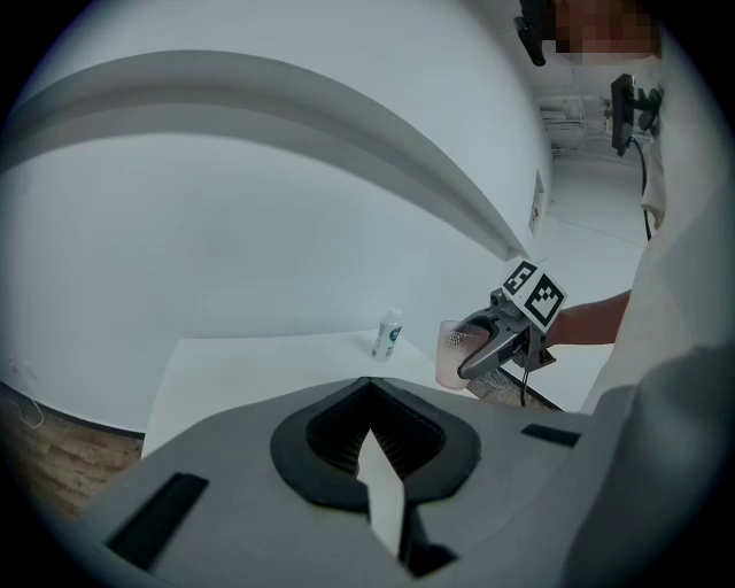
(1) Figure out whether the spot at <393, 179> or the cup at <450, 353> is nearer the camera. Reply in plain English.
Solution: The cup at <450, 353> is closer to the camera.
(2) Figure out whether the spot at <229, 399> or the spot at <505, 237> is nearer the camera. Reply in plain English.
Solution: The spot at <229, 399> is closer to the camera.
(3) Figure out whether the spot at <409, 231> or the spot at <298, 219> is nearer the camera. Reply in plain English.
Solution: The spot at <298, 219> is closer to the camera.
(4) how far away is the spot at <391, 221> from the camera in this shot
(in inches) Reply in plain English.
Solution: Looks like 25.2 inches.
